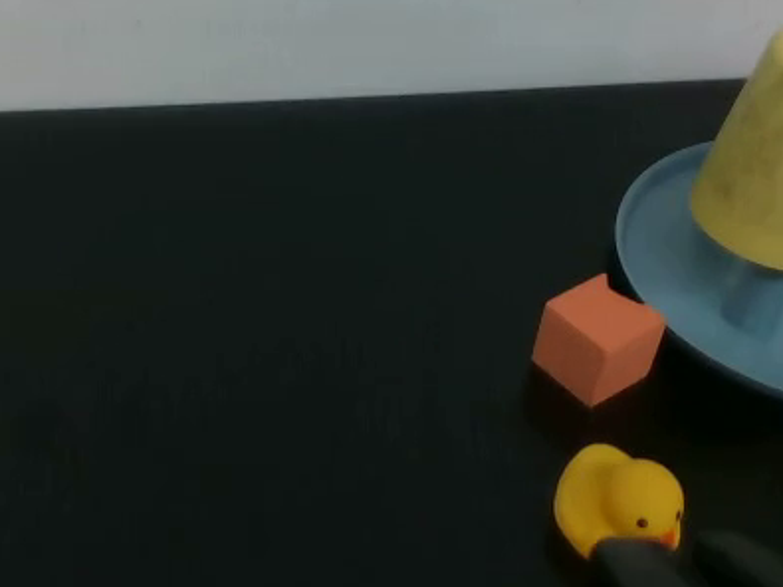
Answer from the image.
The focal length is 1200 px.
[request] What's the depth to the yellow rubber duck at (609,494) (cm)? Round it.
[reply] That's 48 cm.
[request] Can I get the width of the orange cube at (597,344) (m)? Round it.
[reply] 0.06 m, roughly.
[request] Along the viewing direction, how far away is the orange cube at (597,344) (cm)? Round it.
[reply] Somewhere near 54 cm.
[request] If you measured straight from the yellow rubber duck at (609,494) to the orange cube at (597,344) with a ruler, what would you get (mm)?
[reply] About 82 mm.
